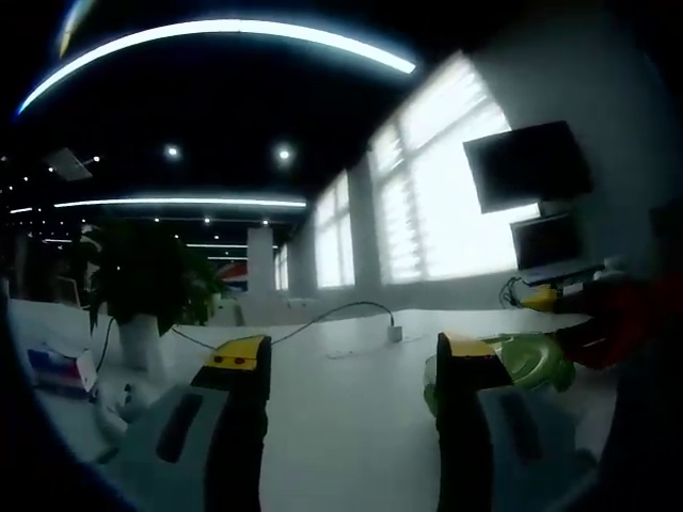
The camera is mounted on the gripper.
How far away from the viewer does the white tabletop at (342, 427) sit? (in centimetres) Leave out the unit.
20.7
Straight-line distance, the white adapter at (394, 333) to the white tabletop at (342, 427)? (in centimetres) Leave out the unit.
43.2
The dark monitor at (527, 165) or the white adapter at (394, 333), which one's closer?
white adapter
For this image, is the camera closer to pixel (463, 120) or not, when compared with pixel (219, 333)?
No
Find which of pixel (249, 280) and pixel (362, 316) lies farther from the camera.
pixel (249, 280)
